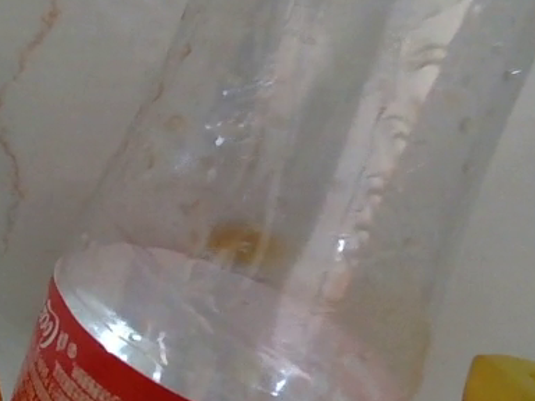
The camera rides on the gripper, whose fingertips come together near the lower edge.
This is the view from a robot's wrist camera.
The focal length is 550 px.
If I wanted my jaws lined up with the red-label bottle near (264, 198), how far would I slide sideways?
Right: 0.7 cm
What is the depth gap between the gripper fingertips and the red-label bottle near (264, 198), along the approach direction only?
3.4 cm
